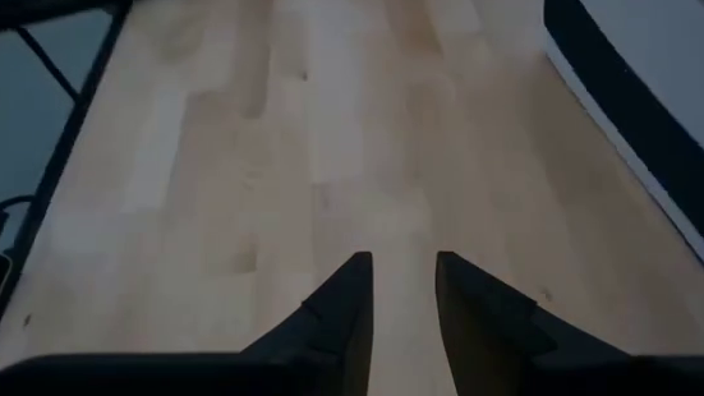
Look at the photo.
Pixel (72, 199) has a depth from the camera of 15 in.
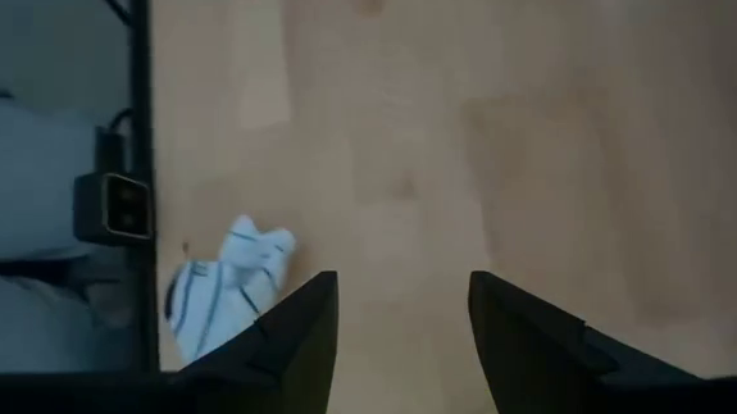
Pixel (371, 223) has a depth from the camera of 12 in.
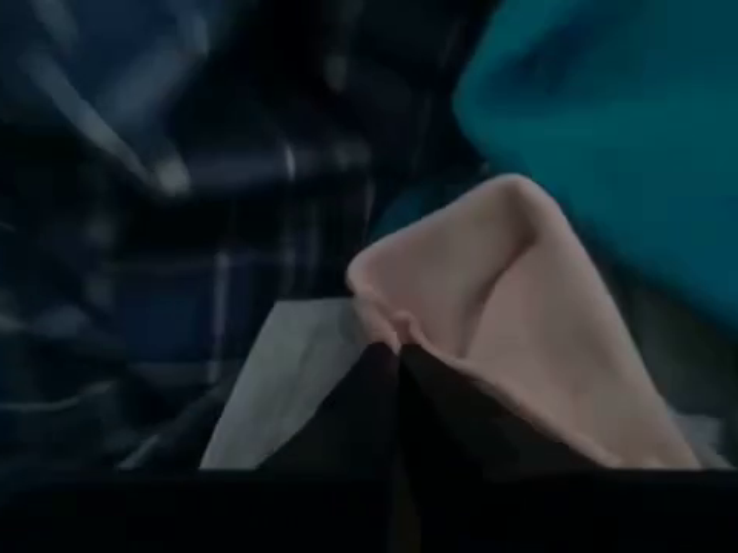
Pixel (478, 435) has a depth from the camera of 3 in.
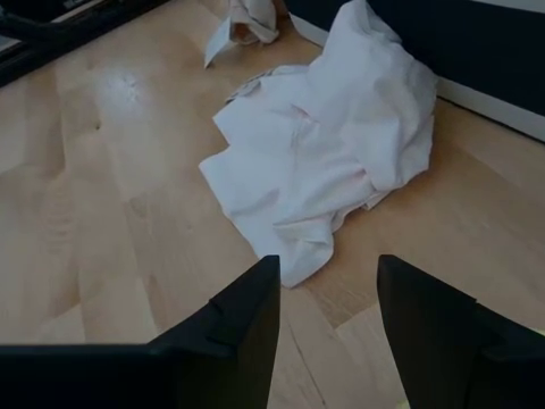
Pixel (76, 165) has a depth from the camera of 14 in.
